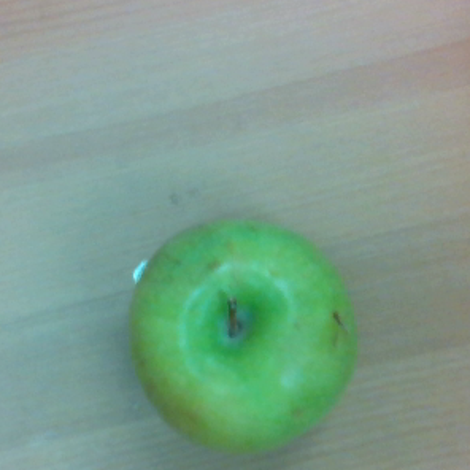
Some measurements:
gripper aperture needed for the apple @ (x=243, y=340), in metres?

0.064

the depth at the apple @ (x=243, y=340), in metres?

0.270

